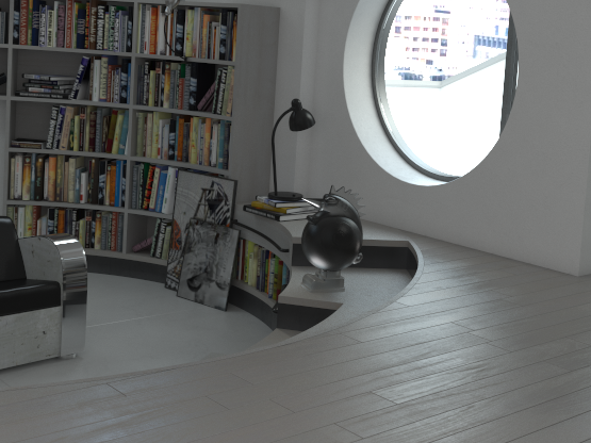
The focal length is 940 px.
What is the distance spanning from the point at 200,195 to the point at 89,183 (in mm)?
1011

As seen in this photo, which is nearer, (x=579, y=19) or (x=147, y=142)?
(x=579, y=19)

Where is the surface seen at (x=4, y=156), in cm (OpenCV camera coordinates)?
(-213, -49, 711)

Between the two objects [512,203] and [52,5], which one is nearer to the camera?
[512,203]

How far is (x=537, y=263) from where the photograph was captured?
5.16m

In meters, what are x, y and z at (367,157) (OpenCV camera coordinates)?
(0.47, -0.42, 6.14)

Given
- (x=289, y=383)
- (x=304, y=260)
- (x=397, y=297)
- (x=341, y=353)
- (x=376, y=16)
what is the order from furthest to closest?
1. (x=376, y=16)
2. (x=304, y=260)
3. (x=397, y=297)
4. (x=341, y=353)
5. (x=289, y=383)

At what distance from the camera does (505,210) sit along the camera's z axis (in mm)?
5298

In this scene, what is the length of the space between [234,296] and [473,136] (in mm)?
19352

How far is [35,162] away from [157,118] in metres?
0.99

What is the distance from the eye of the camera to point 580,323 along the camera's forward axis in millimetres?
4097

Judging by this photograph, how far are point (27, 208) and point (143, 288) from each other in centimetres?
113

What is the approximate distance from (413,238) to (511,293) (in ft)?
4.10

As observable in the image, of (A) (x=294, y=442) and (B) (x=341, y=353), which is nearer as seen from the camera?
(A) (x=294, y=442)

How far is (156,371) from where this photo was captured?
3.29 metres

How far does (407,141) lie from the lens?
2532 cm

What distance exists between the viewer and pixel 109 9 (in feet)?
23.0

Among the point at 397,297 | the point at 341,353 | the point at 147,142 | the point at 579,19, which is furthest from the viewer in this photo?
the point at 147,142

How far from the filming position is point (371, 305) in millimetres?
4857

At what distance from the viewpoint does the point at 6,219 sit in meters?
5.62

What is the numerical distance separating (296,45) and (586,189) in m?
2.41

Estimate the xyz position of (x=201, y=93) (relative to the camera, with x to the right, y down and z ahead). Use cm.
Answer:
(-67, -92, 681)

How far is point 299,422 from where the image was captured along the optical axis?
2918 millimetres
